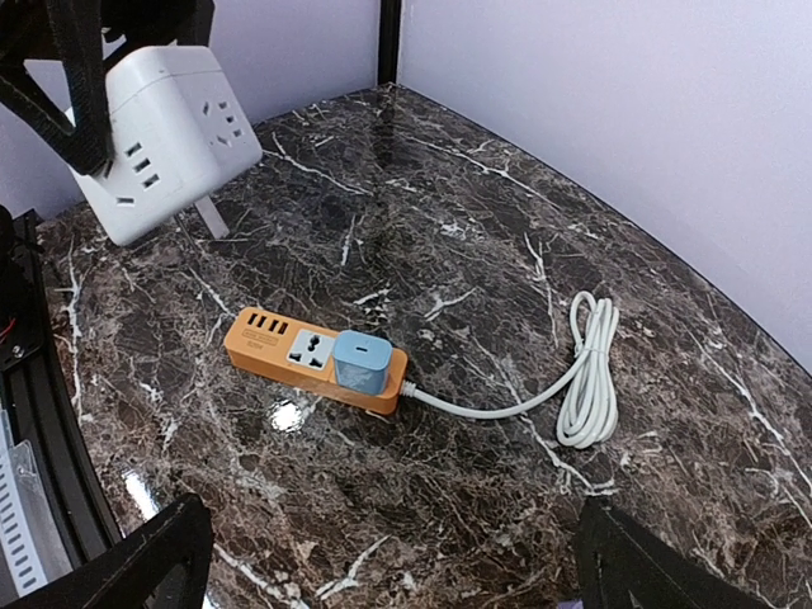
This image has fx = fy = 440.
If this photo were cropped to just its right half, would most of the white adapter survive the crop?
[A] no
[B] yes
A
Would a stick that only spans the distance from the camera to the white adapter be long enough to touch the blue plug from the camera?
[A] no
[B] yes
A
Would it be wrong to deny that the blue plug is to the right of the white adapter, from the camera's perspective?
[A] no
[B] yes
B
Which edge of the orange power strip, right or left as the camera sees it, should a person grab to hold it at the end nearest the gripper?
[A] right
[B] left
A
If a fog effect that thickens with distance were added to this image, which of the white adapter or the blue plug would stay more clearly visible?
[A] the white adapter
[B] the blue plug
A
